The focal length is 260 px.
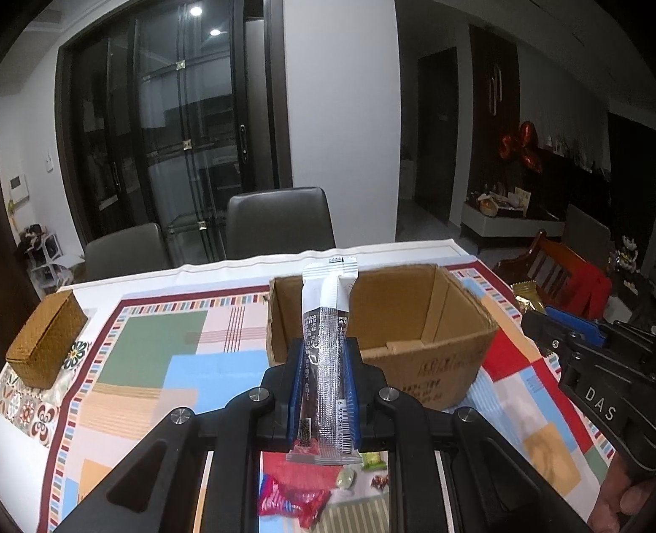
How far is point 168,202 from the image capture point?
4.441ft

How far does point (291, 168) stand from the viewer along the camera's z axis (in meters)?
1.270

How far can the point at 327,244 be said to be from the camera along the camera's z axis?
93.1cm

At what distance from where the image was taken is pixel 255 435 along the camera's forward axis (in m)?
0.061

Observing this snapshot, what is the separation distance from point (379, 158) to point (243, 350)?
1230 millimetres

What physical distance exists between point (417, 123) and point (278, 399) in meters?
3.814

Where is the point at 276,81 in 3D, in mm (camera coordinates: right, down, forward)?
(-250, -922, 1033)

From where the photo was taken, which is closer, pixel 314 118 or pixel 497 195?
pixel 314 118

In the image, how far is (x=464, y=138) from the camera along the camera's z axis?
2134 millimetres

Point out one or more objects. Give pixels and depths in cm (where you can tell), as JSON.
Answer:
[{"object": "woven box", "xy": [46, 339]}, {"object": "long black-and-white snack bar", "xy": [326, 343], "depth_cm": 11.1}, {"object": "open cardboard box", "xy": [436, 355], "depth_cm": 21.5}, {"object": "red wrapper", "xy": [292, 499], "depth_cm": 18.2}]

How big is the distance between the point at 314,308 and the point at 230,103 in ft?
4.773

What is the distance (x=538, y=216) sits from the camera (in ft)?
6.993

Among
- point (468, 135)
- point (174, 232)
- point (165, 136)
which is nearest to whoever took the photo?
point (165, 136)

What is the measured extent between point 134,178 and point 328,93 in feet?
4.187

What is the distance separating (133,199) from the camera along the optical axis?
1315 mm

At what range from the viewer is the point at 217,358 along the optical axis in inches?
15.28

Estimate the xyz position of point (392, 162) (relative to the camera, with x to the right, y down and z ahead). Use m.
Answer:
(0.354, -0.575, 1.324)

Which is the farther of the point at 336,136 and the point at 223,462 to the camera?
the point at 336,136
